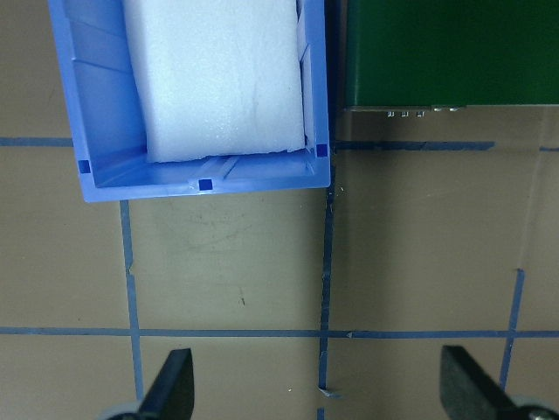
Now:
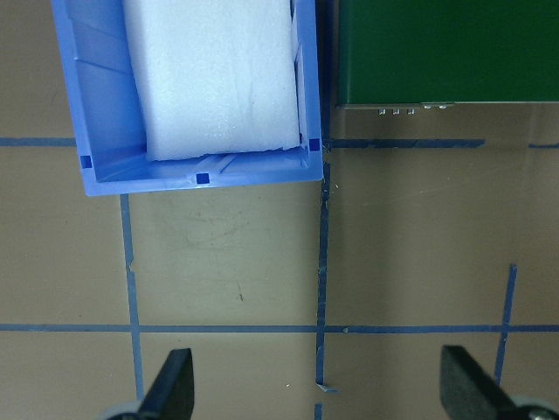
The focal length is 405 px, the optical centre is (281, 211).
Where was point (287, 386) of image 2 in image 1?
[289, 390]
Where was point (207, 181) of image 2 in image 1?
[210, 187]
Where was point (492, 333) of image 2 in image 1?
[498, 339]
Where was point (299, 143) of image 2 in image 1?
[304, 145]
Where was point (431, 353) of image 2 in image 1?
[435, 359]
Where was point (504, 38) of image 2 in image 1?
[518, 38]
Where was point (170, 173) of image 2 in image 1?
[172, 178]
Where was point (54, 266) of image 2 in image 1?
[52, 269]
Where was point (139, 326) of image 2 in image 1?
[139, 330]
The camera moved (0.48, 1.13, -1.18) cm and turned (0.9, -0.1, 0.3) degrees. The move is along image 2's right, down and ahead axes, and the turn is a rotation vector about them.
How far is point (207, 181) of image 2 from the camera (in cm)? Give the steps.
Match in image 1: (210, 187)
Lens distortion: small
Without the rotation = (210, 187) rotated by (-0.9, 0.1, -0.3) degrees = (211, 194)
Disparity in y = 194 − 181 = 13 px
Pixels from centre = 194 − 211 = -17 px
Depth = (focal length × move down − pixels from centre × move ahead) ÷ disparity = (405 × 1.13 − (-17) × (-1.18)) ÷ 13 = (457.65 − 20.06) ÷ 13 = 437.59 ÷ 13 = 33.7 cm
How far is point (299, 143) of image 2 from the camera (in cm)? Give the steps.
Match in image 1: (304, 145)
Lens distortion: small
Without the rotation = (304, 145) rotated by (-0.9, 0.1, -0.3) degrees = (304, 151)
Disparity in y = 151 − 143 = 8 px, too small to triangulate
Estimated depth ≈ 43.8 cm
